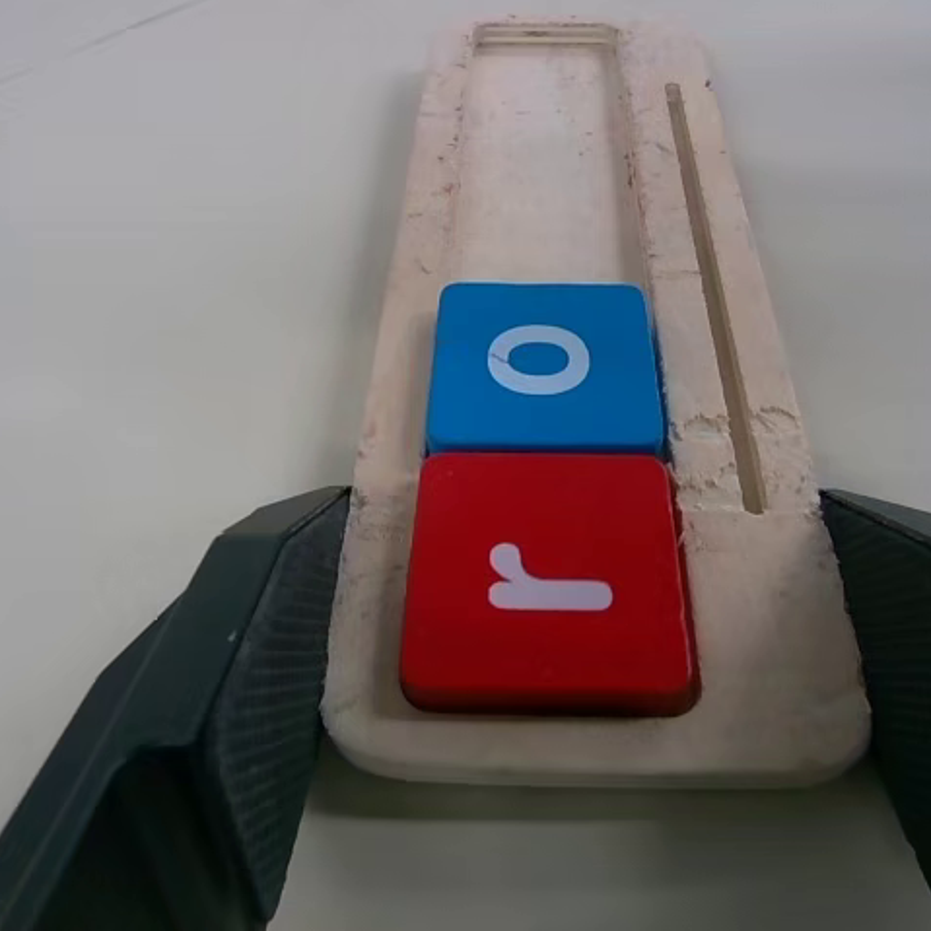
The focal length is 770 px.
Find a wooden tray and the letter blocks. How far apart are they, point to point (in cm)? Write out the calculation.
Wooden tray: at (764, 638), depth ≈ 8.7 cm
Letter blocks: at (547, 465), depth ≈ 9.5 cm
Difference in the image plane ≈ 3.2 cm
Depth difference = 9.5 - 8.7 = 0.8 cm
Straight-line distance = √(difference in the image plane² + depth difference²) = √(3.2² + 0.8²) = 3.3 cm
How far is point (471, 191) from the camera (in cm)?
14.1
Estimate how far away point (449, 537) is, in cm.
8.9
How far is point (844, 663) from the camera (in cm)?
8.5
